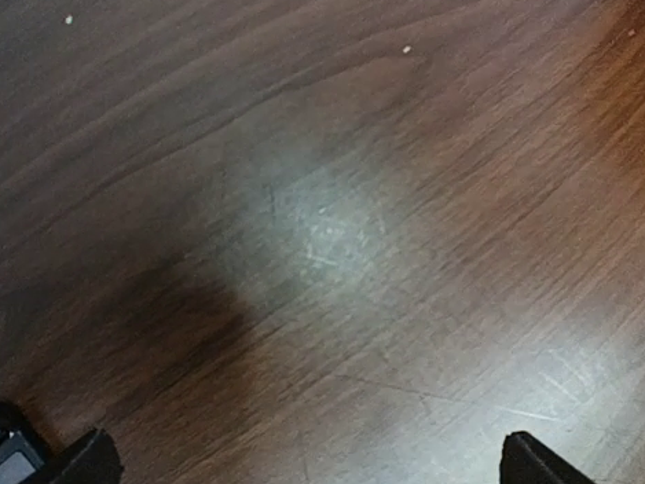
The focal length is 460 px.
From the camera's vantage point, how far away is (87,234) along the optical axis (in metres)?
0.165

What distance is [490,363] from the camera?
17.9cm

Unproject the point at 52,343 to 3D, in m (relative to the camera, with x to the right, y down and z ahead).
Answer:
(-0.106, 0.041, 0.159)

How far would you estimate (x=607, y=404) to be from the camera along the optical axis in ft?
0.604

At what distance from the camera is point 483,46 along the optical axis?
19.5 cm

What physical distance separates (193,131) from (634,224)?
21.2 cm

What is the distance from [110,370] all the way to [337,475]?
9.7cm

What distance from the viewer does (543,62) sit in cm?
19.8

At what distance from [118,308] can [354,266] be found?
0.301ft

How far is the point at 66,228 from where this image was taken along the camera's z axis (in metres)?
0.164

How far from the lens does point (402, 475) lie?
6.69 inches

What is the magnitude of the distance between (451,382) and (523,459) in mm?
93

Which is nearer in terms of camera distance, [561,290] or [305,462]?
[305,462]

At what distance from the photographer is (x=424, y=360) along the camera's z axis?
0.176m

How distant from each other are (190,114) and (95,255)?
6.7cm

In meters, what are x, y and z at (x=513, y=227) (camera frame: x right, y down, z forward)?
(0.082, -0.006, 0.186)

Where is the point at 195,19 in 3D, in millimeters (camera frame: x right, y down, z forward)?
(-54, -96, 179)

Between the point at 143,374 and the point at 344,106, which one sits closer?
the point at 143,374

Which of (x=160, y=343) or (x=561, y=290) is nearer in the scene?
(x=160, y=343)

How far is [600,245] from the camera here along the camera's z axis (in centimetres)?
19.2

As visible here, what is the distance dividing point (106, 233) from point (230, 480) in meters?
0.108
